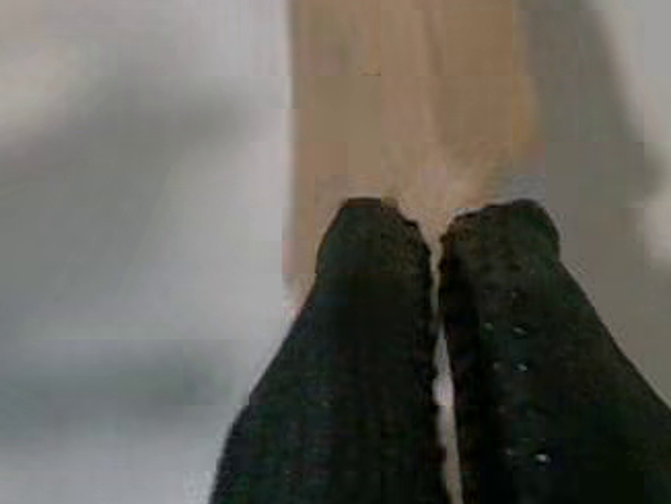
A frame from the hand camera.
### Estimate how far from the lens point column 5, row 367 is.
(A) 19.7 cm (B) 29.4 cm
(A)

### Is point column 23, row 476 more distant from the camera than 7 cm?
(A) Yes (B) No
(A)

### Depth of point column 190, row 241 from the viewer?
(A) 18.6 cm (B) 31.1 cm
(A)

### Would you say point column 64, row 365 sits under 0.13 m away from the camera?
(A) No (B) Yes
(A)

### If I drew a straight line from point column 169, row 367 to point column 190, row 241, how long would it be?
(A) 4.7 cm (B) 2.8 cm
(B)

